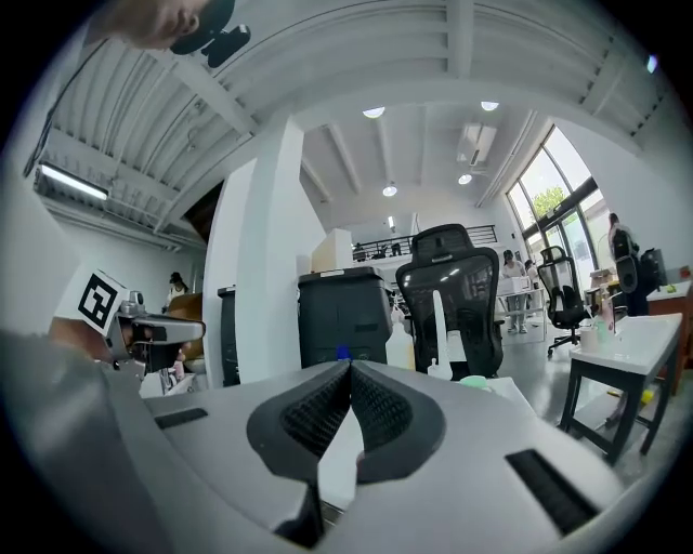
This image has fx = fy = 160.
Q: Say the depth of the point at <207, 261>.
A: ~1231 millimetres.
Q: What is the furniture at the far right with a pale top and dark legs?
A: A table
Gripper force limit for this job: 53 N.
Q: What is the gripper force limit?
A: 53 N
Q: Quick one: depth of the point at <388, 181>?
A: ~6310 millimetres.
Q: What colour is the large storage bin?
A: Black
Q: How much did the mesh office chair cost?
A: I can't tell its price from the photo.
